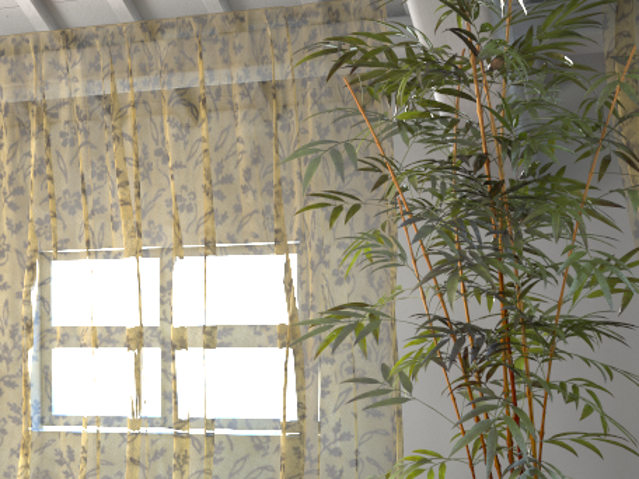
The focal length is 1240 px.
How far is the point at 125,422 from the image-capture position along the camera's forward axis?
13716 mm

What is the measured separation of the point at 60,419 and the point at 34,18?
800cm

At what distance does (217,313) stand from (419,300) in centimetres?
762

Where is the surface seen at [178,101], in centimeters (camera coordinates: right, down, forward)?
(-156, -153, 1362)

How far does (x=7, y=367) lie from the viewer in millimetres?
14260

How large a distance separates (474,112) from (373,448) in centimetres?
773

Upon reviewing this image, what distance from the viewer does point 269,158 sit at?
13258mm

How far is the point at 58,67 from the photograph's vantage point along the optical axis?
46.2 ft

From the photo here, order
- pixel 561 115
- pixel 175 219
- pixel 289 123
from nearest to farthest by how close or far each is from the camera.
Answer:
pixel 561 115 < pixel 289 123 < pixel 175 219

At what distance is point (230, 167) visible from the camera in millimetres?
13381

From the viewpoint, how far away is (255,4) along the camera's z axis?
215 inches

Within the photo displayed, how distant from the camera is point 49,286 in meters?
14.3

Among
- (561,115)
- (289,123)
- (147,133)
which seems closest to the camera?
(561,115)

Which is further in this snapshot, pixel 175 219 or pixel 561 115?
pixel 175 219

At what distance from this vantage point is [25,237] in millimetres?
14465

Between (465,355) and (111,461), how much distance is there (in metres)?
10.5

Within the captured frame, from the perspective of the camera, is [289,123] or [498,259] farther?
[289,123]

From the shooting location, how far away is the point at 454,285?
3468mm

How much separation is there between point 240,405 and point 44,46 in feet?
15.3

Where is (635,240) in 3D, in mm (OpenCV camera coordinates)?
(2716, 1, 11014)

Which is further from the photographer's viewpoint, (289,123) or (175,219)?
(175,219)

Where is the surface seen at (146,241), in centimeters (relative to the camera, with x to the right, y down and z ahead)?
(-193, 2, 1378)

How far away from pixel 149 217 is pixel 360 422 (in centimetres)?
339
